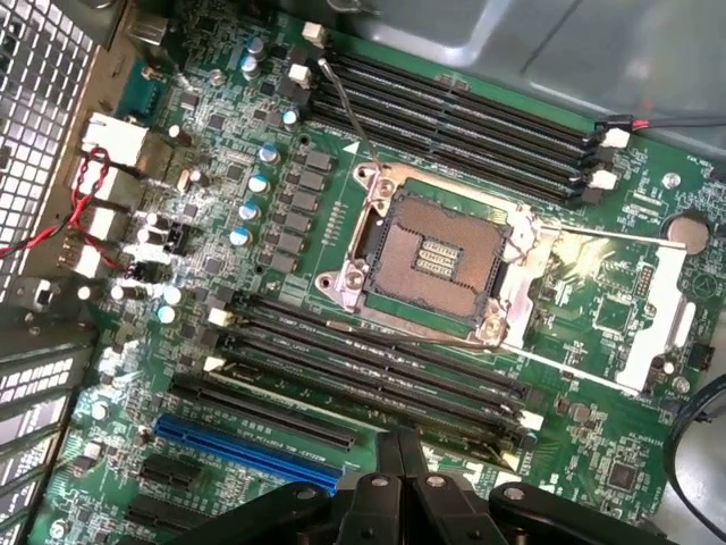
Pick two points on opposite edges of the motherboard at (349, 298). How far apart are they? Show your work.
Actual span ≈ 31.0 cm
Edges: (63, 265), (708, 341)
Span in the image = sqrt((708 - 63)^2 + (341 - 265)^2) = 649 px
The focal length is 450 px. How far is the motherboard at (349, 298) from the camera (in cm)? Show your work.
Depth = focal length * actual span / span in the image = 450 * 31.0 / 649 = 21.5 cm
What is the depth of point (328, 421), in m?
0.217
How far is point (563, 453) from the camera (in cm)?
21.7
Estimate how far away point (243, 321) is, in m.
0.208
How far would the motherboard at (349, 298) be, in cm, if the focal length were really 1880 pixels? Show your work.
Depth = focal length * actual span / span in the image = 1880 * 31.0 / 649 = 89.8 cm
